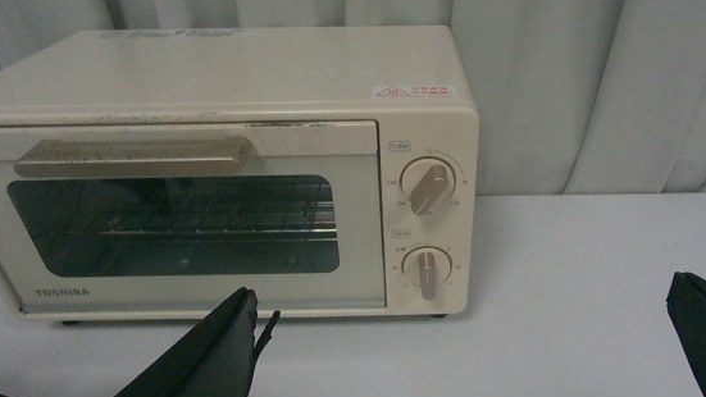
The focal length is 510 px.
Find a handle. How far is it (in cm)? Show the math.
Location: (55, 158)
Endpoints: (19, 159), (245, 156)
Apparent size = √((245 − 19)² + (159 − 156)²) = 226 px
Actual size ≈ 13.2 cm
Depth = focal length × actual size ÷ apparent size = 510 × 13.2 ÷ 226 = 29.8 cm
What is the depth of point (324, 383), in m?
0.38
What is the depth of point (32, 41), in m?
0.47
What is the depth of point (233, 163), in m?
0.29
